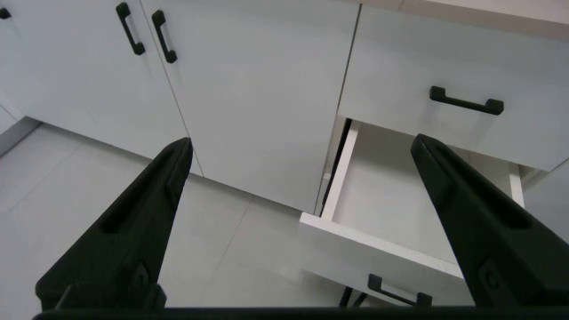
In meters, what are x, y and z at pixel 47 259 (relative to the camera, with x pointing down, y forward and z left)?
(0.313, 0.919, 0.767)

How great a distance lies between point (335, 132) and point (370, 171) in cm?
16.5

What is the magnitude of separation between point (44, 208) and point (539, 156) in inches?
55.46

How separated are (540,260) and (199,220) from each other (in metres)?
1.011

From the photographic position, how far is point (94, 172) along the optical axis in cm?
110.2

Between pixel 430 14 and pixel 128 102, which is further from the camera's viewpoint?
pixel 128 102

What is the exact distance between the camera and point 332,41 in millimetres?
442

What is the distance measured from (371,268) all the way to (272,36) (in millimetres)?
411

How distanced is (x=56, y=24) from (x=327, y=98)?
24.46 inches

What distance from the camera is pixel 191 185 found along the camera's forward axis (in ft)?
3.513

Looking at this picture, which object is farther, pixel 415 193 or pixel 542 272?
pixel 415 193

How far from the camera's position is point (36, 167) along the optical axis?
111.6cm

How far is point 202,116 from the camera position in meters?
0.696

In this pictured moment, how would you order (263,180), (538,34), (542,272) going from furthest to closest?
(263,180)
(538,34)
(542,272)

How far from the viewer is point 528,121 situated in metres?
0.434

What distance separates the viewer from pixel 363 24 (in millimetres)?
407

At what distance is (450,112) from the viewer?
46.8cm

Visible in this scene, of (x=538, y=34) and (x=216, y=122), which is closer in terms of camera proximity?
(x=538, y=34)

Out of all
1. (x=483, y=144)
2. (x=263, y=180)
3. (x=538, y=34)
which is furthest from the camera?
(x=263, y=180)

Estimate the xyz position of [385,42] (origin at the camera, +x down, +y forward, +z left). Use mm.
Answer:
(-175, 415, -148)

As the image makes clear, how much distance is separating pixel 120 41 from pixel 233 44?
0.274 metres

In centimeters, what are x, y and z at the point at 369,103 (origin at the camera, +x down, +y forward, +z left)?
(-10.4, 50.6, -15.1)

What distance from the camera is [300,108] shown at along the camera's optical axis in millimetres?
569
